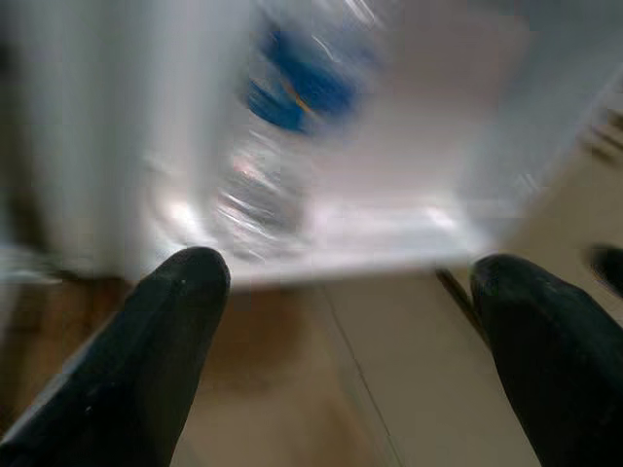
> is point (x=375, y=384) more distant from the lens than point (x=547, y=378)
yes
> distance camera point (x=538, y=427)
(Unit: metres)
The camera is 0.072 metres from point (x=538, y=427).
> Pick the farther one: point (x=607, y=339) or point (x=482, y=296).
Point (x=482, y=296) is further.
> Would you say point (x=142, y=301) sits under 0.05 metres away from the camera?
no
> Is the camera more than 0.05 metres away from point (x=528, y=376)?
yes
